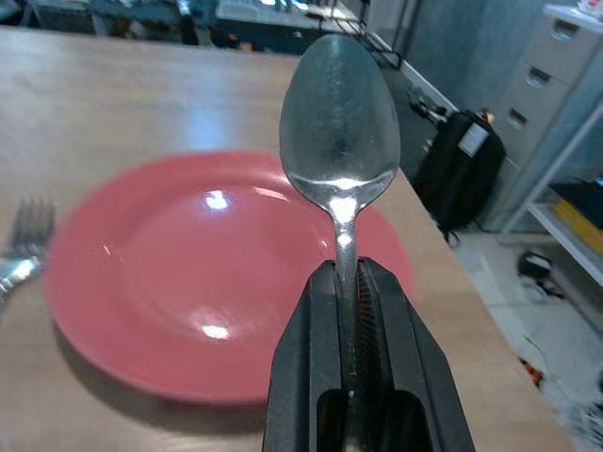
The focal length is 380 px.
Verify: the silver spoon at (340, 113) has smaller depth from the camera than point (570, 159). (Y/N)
Y
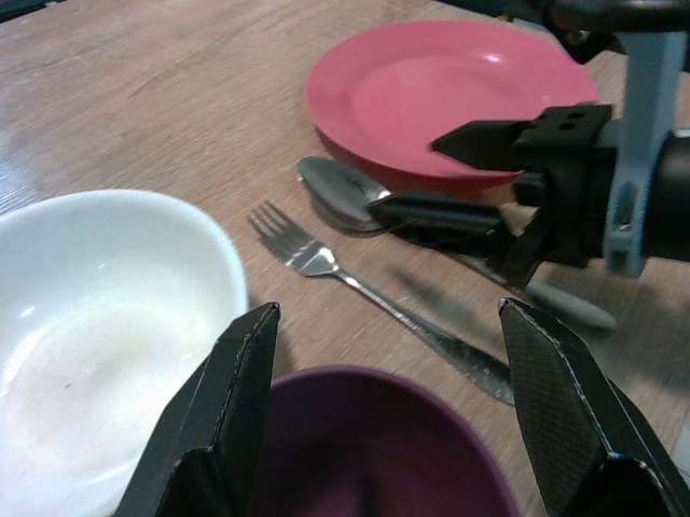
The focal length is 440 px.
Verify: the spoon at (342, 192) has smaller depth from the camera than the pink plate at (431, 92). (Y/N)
Y
